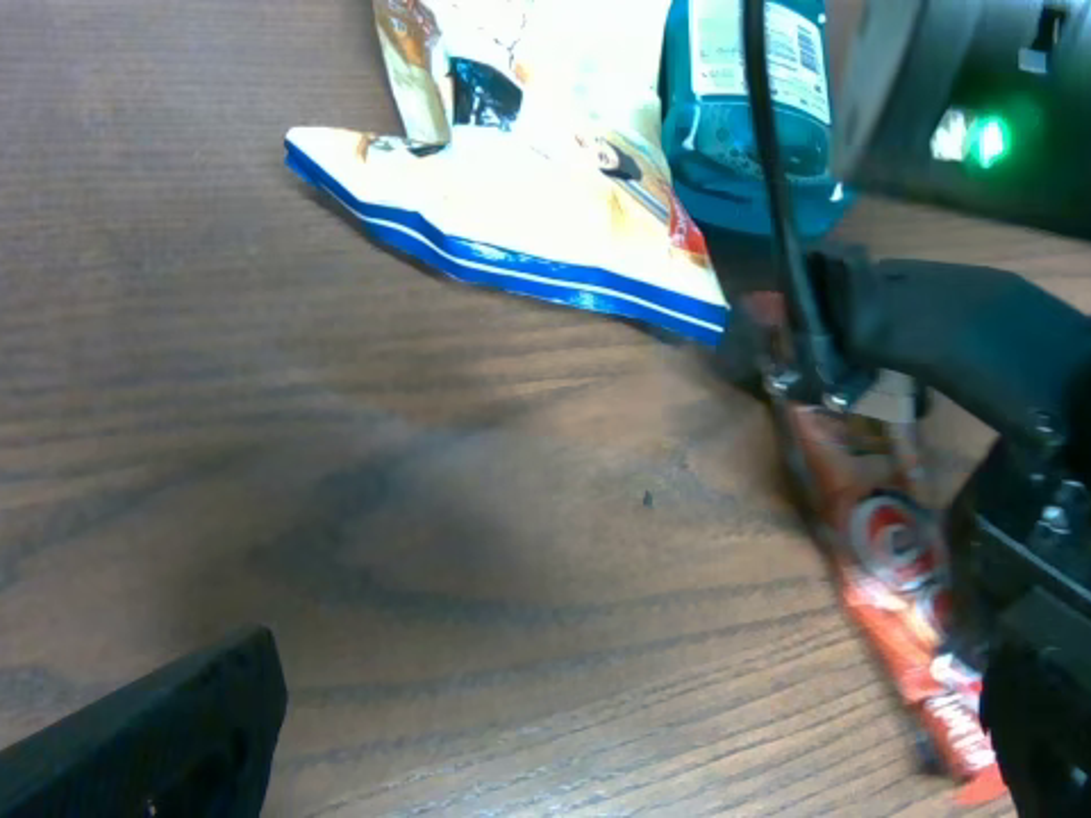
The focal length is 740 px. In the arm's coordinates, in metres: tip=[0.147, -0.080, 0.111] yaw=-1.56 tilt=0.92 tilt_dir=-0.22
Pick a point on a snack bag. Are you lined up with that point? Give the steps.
Snack bag: at (517, 194)
Spot straight below the gripper: (499, 713)
Error right in the image ≈ -0.012 m (measured in the arm's xy plane; from this camera angle, the point appears right of the landing spot)
Error up in the image ≈ 0.139 m
Image right, in the arm's axes = (cos(yaw), sin(yaw)) = (cos(-1.56), sin(-1.56)) = (0.011, -1.000)
Image up, in the arm's axes = (-sin(yaw), cos(yaw)) = (1.000, 0.011)
Move = error right × image right + error up × image up = -0.012 × (0.011, -1.000) + 0.139 × (1.000, 0.011) = (0.139, 0.014) m
Target = tip + move = (0.147, -0.080) + (0.139, 0.014) = (0.286, -0.066) m
Length of the move = √(0.139² + 0.014²) = 0.140 m
Lined up (within 0.02 m)? 0.140 ≥ 0.02, so no
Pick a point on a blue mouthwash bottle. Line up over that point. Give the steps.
Blue mouthwash bottle: at (708, 135)
Spot straight below the gripper: (499, 713)
Error right in the image ≈ 0.054 m
Error up in the image ≈ 0.191 m
Image right, in the arm's axes = (cos(yaw), sin(yaw)) = (cos(-1.56), sin(-1.56)) = (0.011, -1.000)
Image up, in the arm's axes = (-sin(yaw), cos(yaw)) = (1.000, 0.011)
Move = error right × image right + error up × image up = 0.054 × (0.011, -1.000) + 0.191 × (1.000, 0.011) = (0.192, -0.052) m
Target = tip + move = (0.147, -0.080) + (0.192, -0.052) = (0.339, -0.132) m
Length of the move = √(0.192² + (-0.052)²) = 0.199 m
Already lined up (within 0.02 m)? 0.199 ≥ 0.02, so no
